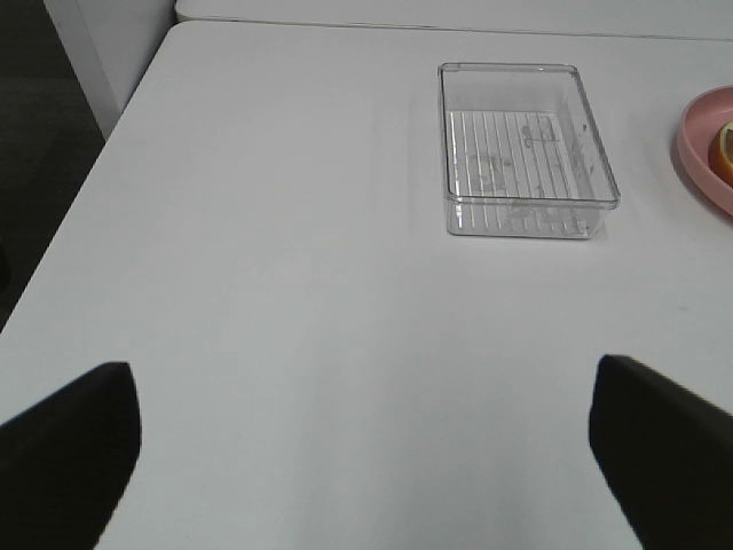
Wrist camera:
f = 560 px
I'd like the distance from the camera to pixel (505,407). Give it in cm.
37.6 centimetres
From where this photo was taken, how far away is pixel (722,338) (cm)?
41.4 centimetres
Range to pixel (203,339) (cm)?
40.7 centimetres
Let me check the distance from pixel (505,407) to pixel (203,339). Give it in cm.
21.5 centimetres
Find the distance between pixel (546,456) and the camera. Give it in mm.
355 millimetres
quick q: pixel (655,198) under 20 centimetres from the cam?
No
